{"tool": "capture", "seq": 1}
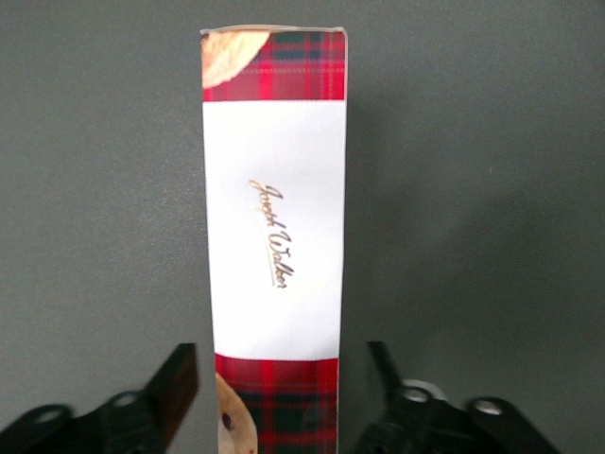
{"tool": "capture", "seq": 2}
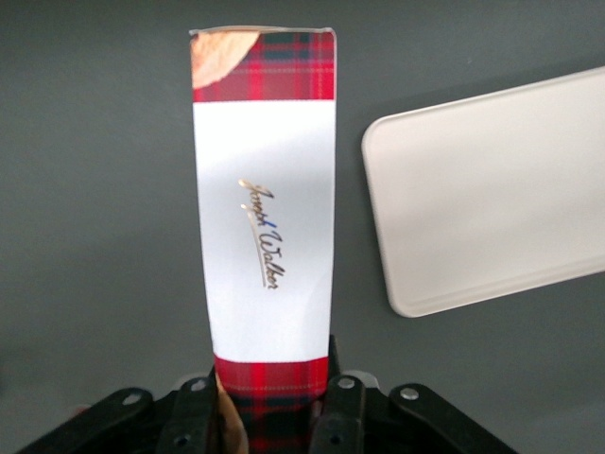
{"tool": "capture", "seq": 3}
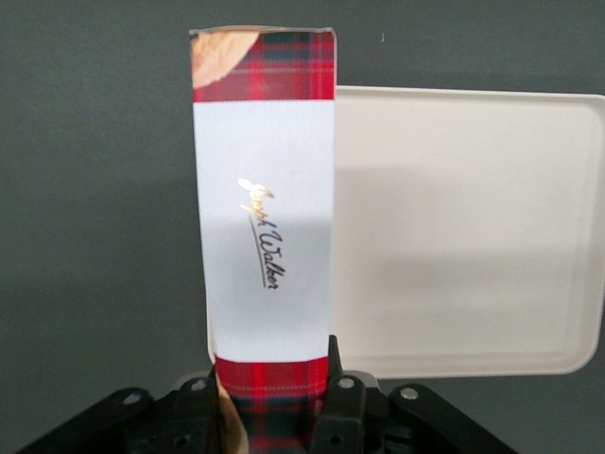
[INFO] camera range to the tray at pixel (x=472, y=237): 36.1 centimetres.
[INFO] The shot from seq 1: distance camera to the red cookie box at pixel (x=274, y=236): 10.2 centimetres.
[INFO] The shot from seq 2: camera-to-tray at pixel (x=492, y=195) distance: 43.9 centimetres.
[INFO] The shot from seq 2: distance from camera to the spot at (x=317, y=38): 9.5 centimetres.
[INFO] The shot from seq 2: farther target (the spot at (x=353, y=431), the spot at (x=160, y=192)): The spot at (x=160, y=192).
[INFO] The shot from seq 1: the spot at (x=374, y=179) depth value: 18.1 centimetres.
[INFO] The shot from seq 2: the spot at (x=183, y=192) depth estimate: 42.0 centimetres.
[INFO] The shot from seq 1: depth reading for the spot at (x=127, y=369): 20.1 centimetres.
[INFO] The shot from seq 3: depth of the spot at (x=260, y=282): 10.4 centimetres.
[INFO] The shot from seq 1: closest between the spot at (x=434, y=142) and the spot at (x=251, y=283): The spot at (x=251, y=283).
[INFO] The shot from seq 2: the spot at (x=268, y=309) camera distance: 10.5 centimetres.
